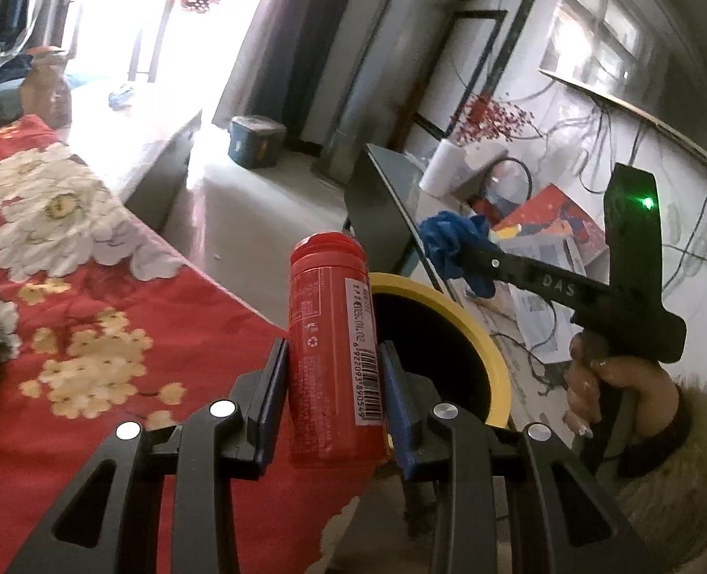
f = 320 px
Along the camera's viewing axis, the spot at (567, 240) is 70.5 cm out.
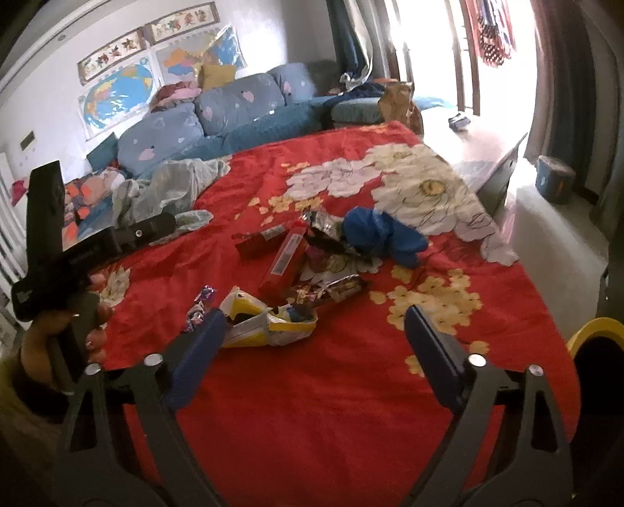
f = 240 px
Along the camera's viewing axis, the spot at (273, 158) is 57.1 cm out.
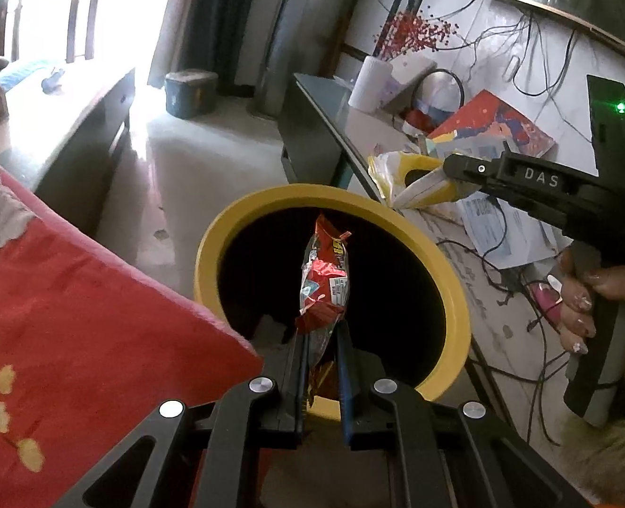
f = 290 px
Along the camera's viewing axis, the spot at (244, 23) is 139.5 cm out.
